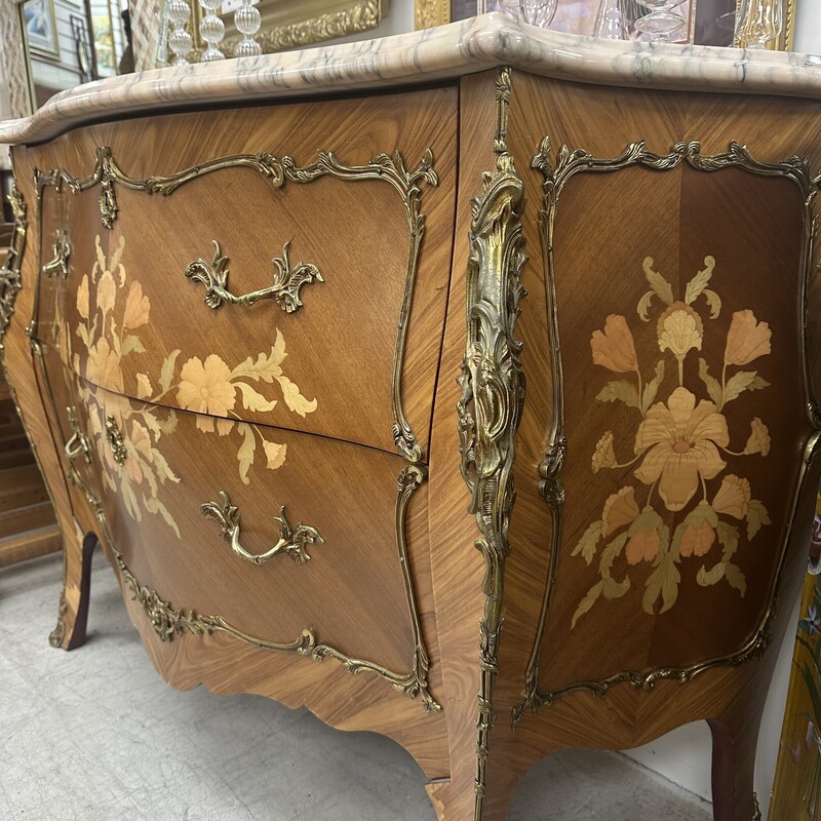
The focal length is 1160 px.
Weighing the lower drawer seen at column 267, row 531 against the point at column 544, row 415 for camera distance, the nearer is the point at column 544, row 415.
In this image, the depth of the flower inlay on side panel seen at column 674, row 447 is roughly 4.2 ft.
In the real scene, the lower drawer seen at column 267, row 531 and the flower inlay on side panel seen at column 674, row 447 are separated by 1.7 ft, point to point.
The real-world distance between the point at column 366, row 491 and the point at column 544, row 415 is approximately 0.8 ft.
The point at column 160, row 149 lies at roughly 4.6 ft from the camera.
